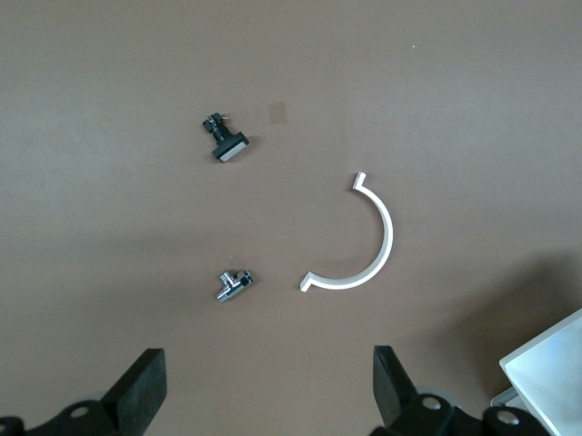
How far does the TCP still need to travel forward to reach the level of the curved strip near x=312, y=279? 14.1 in or so.
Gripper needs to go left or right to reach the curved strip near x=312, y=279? Right, as far as I can tell.
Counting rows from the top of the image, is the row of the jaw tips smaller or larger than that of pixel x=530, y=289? The row number is larger for the jaw tips.
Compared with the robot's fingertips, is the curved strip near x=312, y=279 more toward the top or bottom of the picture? The curved strip near x=312, y=279 is closer to the top edge than the robot's fingertips.
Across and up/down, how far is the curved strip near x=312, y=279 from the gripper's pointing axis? Shift 1.5 in to the right and 2.2 in down.
